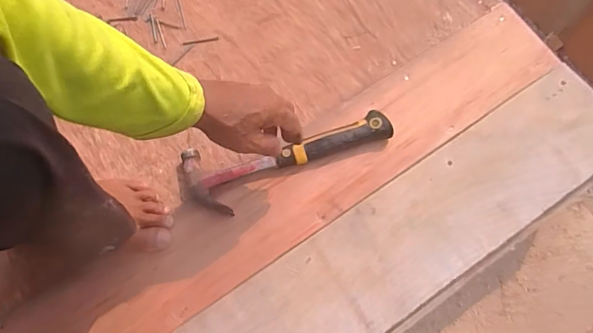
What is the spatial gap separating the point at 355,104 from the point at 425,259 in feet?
0.77

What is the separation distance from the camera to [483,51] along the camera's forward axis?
0.71 m

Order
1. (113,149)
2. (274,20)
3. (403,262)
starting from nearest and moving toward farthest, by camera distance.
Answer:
(403,262)
(113,149)
(274,20)

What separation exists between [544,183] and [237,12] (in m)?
0.49

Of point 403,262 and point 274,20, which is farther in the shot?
point 274,20

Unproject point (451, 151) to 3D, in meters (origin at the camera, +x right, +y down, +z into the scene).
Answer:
(0.209, -0.020, 0.649)

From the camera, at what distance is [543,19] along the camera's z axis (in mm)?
995

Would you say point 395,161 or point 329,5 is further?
point 329,5

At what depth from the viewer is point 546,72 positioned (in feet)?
2.28

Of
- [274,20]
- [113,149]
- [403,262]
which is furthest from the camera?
[274,20]

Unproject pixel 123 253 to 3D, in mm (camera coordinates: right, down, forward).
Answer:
(-224, 112, 596)

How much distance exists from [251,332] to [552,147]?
18.29 inches

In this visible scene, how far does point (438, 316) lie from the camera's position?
2.629 ft

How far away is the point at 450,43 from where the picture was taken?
27.98 inches

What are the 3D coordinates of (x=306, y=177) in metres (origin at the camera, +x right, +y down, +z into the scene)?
(0.012, 0.014, 0.630)

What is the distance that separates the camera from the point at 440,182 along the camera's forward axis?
2.063 feet

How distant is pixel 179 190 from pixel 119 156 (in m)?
0.10

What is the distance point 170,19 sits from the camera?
0.71m

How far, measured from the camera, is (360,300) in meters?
0.57

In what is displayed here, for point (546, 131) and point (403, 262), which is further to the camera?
point (546, 131)

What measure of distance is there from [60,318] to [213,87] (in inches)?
14.18

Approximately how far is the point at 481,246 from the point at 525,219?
0.07 metres

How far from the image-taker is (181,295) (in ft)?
1.89
